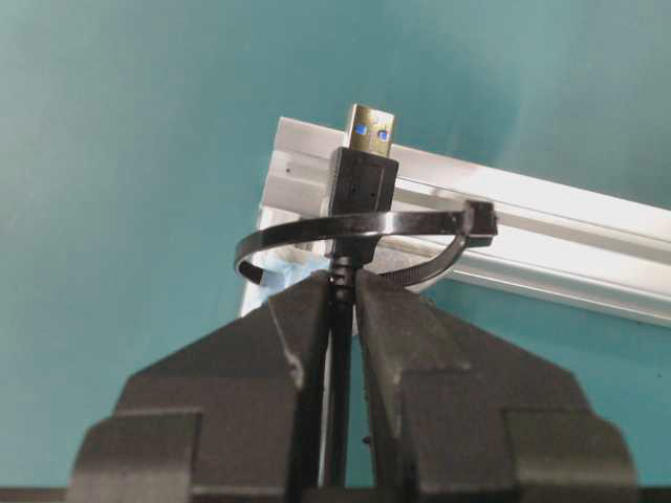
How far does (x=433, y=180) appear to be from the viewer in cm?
19.6

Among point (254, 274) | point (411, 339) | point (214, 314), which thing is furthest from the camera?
point (214, 314)

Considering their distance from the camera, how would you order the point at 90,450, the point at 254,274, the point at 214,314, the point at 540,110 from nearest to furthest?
the point at 90,450
the point at 254,274
the point at 214,314
the point at 540,110

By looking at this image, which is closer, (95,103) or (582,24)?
(95,103)

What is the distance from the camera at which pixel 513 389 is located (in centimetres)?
8.3

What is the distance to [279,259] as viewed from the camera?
0.582 ft

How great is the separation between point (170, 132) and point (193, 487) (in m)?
0.158

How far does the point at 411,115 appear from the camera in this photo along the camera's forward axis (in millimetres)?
232

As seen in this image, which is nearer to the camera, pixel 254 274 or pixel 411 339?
pixel 411 339

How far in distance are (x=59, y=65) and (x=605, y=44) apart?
0.632 feet

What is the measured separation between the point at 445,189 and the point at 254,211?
60 millimetres

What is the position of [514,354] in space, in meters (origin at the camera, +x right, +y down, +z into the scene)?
(0.025, 0.013, 0.094)

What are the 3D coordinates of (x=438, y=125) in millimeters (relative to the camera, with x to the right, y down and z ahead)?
(37, -46, 233)

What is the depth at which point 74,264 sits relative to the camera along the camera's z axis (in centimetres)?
20.1

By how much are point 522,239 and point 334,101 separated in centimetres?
7.8

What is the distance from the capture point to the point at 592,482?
2.82 inches

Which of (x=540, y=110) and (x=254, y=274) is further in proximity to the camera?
(x=540, y=110)

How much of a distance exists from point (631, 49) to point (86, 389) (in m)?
0.224

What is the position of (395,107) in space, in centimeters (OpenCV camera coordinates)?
(2.2, -5.2, 23.2)

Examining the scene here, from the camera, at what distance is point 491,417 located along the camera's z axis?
79 millimetres

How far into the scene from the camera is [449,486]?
0.254 feet

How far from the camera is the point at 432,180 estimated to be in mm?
196

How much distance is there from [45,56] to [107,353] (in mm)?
97
